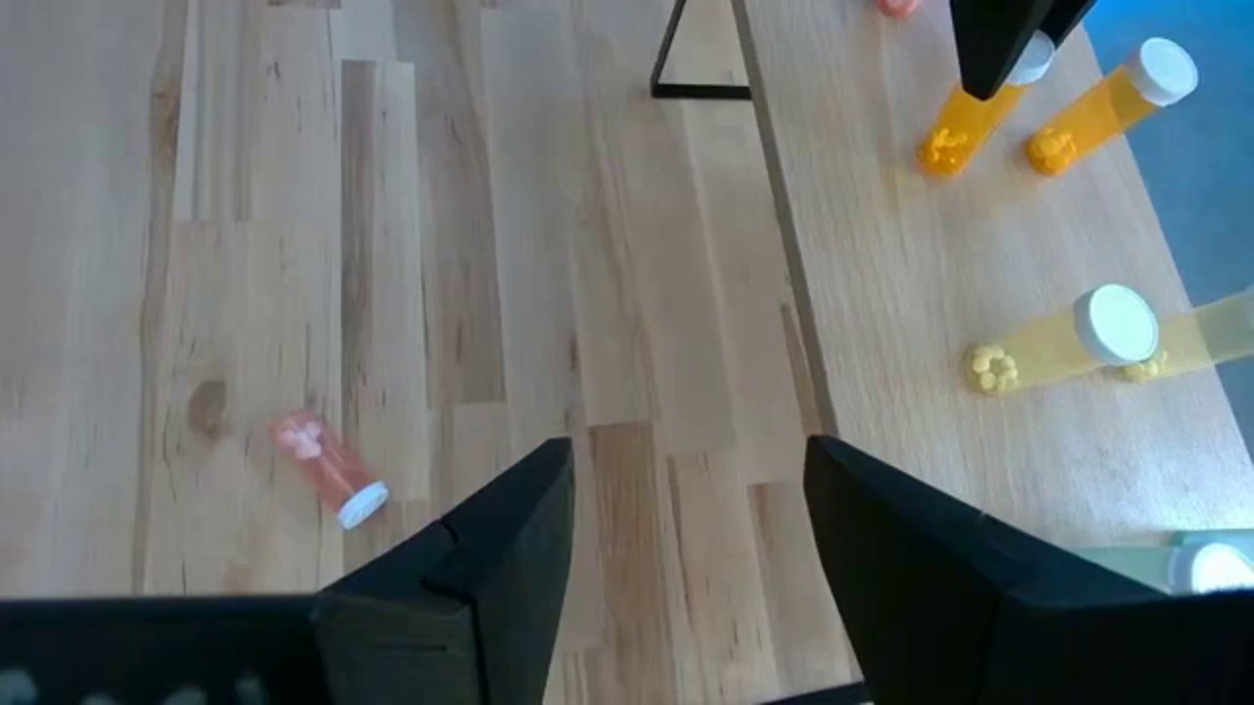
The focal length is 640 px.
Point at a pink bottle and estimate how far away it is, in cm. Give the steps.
Position in the image: (328, 467)
Edge pixels: (309, 482), (348, 446)
Size in pixels = sqrt((348 - 309)^2 + (482 - 446)^2) = 53 px
Real size: about 2.6 cm
Distance from the camera = focal length * real size / size in pixels = 640 * 2.6 / 53 = 31.4 cm
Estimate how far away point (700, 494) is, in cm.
37.1
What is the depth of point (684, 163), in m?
0.434
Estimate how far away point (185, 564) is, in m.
0.304
